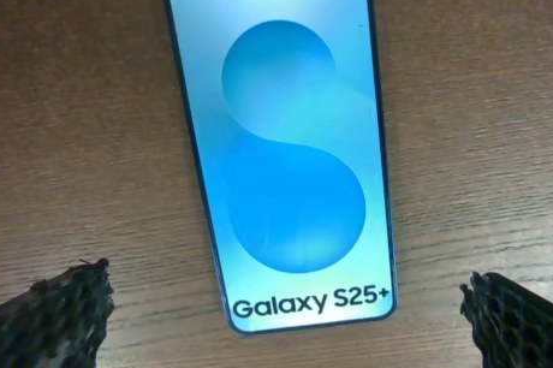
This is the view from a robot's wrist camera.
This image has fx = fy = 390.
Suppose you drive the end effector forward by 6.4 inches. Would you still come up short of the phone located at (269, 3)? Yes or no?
no
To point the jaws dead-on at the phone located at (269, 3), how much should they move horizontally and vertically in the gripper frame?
left 0.4 inches; up 2.3 inches
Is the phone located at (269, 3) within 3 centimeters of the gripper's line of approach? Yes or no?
no
